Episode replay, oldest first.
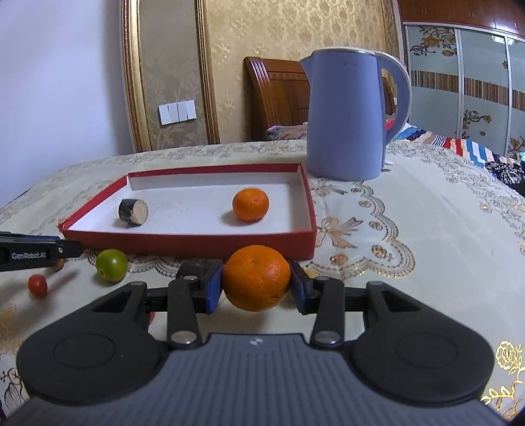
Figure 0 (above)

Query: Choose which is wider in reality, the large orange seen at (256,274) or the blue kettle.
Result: blue kettle
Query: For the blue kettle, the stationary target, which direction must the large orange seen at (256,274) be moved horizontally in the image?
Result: right
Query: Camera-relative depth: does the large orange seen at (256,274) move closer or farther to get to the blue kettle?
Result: farther
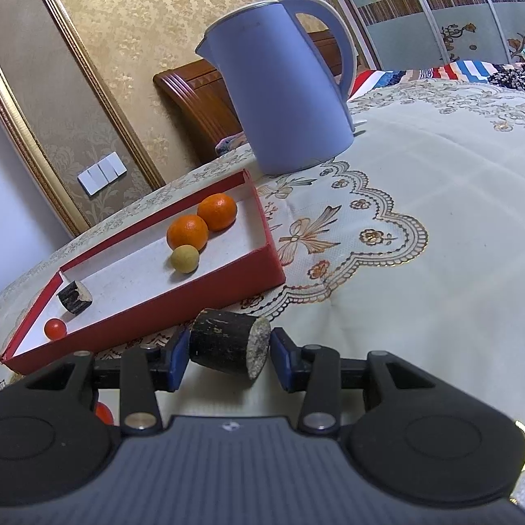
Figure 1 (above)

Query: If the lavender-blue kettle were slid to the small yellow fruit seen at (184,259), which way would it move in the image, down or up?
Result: down
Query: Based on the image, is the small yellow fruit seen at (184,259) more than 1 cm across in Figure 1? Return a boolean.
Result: true
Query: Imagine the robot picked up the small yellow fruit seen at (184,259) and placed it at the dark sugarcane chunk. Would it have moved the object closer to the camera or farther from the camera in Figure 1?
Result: closer
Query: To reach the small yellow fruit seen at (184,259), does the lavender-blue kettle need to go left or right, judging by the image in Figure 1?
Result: left
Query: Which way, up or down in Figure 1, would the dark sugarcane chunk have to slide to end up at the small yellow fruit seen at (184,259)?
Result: up
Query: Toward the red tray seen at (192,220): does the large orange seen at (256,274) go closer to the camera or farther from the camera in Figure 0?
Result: farther
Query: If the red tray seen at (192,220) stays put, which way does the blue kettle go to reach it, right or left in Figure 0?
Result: left
